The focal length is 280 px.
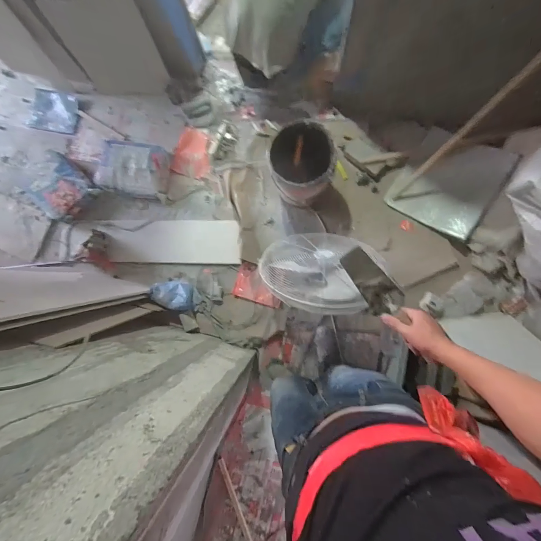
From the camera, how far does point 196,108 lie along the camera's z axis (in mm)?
1684

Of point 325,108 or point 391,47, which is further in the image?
point 325,108

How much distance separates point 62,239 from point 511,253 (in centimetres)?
248.6

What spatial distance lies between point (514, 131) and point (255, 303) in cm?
146.6

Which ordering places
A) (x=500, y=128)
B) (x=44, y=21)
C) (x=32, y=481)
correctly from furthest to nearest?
(x=44, y=21), (x=500, y=128), (x=32, y=481)

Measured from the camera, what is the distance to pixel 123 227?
1.767 m

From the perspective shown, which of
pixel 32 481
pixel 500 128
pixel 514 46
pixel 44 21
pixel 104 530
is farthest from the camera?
pixel 44 21

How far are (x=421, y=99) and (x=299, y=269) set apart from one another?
40.70 inches

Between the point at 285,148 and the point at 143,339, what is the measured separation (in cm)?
111.5

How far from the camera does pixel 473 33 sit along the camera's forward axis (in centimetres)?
110.3

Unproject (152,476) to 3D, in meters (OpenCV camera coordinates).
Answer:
(-0.198, 0.346, 0.471)

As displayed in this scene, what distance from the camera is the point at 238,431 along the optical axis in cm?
160.1

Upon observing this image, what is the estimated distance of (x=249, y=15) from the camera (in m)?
1.294

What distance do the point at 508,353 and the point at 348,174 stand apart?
115.9 cm

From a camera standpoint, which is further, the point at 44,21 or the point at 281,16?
the point at 44,21

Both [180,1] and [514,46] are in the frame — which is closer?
[514,46]

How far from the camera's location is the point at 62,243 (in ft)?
5.594

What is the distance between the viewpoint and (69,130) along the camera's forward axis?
1856 mm

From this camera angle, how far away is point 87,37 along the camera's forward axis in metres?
1.511

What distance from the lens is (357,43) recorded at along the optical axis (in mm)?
1352

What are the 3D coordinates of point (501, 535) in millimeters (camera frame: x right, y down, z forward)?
(169, 194, 205)

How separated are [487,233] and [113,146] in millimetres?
2069

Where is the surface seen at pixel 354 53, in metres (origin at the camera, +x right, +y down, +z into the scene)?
(0.419, -1.077, 1.392)
